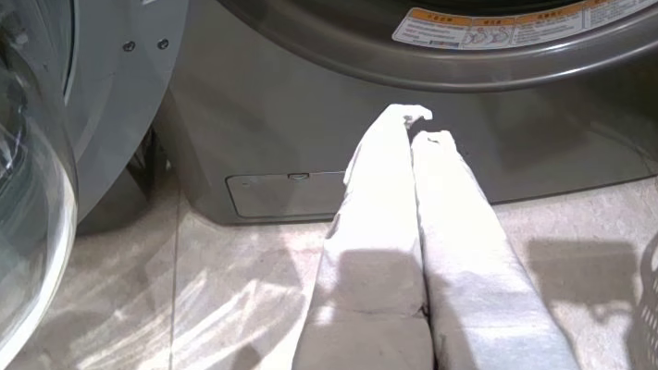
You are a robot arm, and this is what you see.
Camera-to-pale tiled floor at (x=204, y=316) range? Give it in centimetres.
Answer:
72.4 cm.
Camera-to-surface at (x=234, y=105) range? Give it in centimetres.
Answer:
52.7 cm.
Camera-to-surface at (x=605, y=252) range? Give it in centimetres.
Answer:
75.2 cm.
